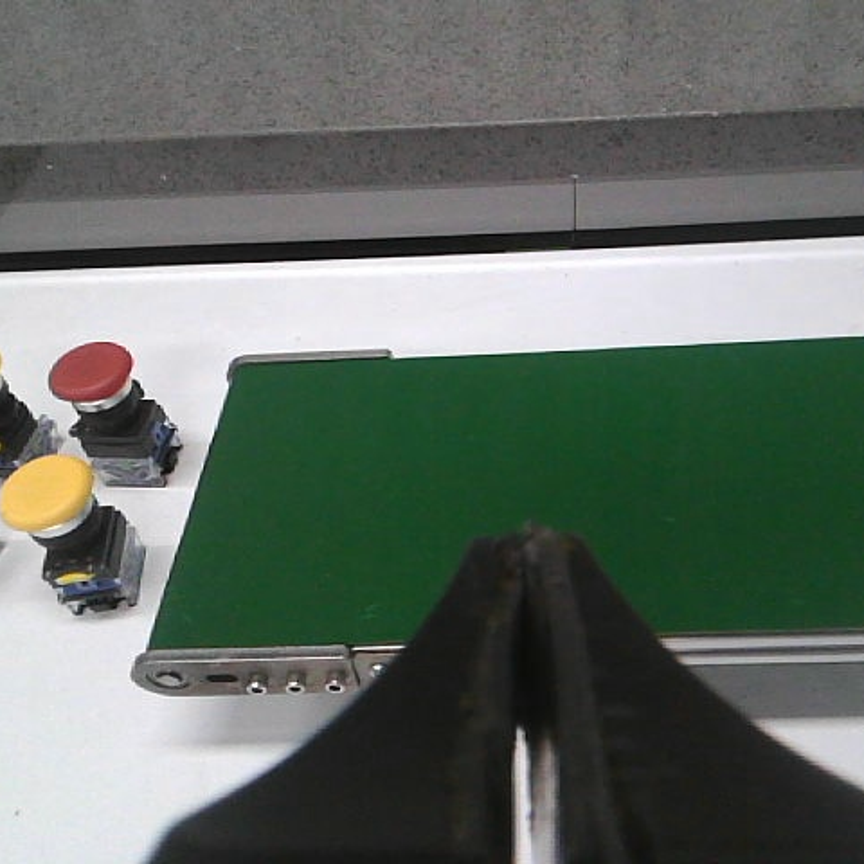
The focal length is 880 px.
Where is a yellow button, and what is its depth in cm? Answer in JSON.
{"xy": [45, 494], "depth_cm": 36.9}
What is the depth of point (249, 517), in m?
0.366
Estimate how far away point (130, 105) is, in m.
0.547
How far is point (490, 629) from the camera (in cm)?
8.6
